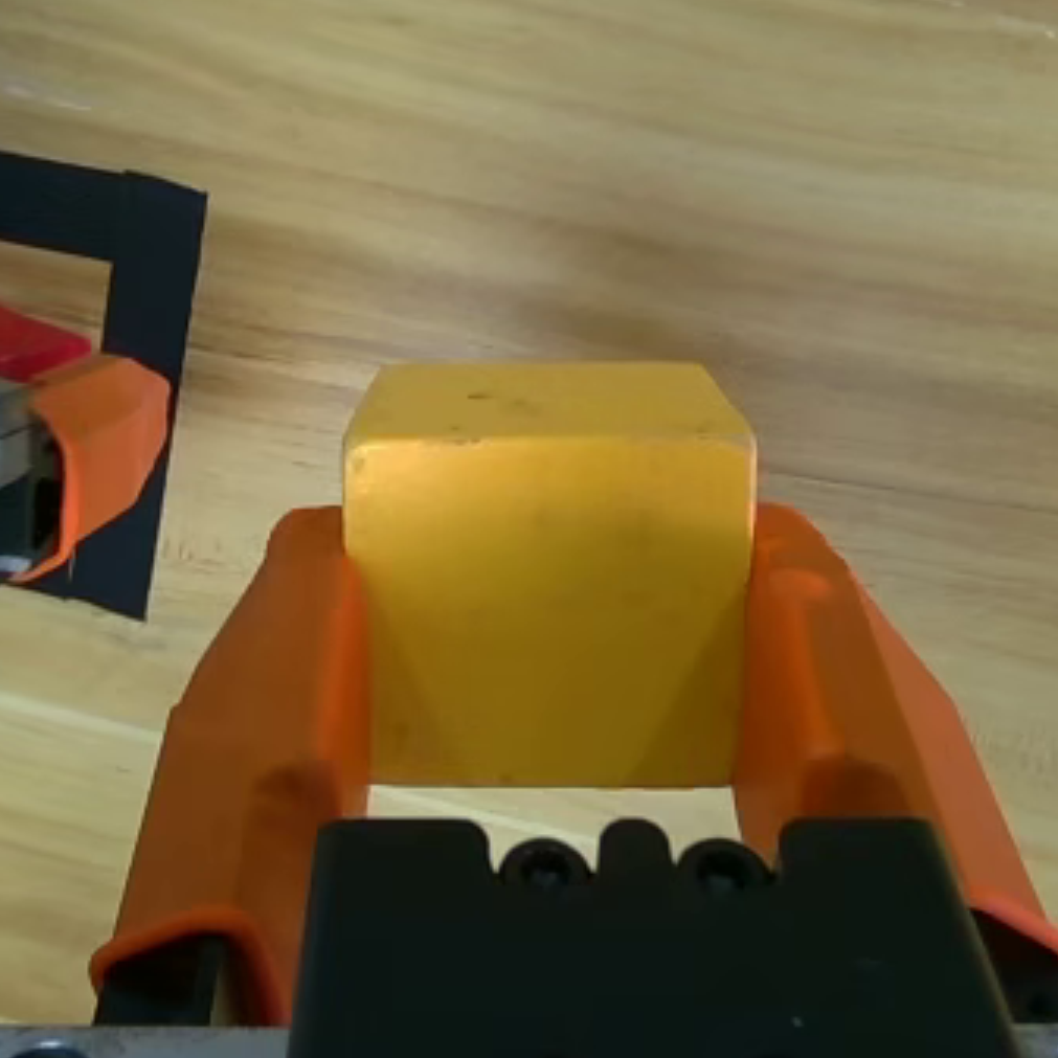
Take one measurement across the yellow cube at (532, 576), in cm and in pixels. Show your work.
True size ≈ 3.9 cm
Edges: (362, 576), (745, 576)
Apparent size = 745 − 362 = 383 px
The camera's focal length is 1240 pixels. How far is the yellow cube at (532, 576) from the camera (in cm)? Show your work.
Depth = focal length × true size / apparent size = 1240 × 3.9 / 383 = 12.6 cm
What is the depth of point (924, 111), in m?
0.25
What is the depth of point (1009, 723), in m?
0.28
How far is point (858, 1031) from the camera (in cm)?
6.7
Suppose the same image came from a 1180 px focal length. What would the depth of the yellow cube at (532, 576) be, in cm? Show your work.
Depth = focal length × true size / apparent size = 1180 × 3.9 / 383 = 12.0 cm
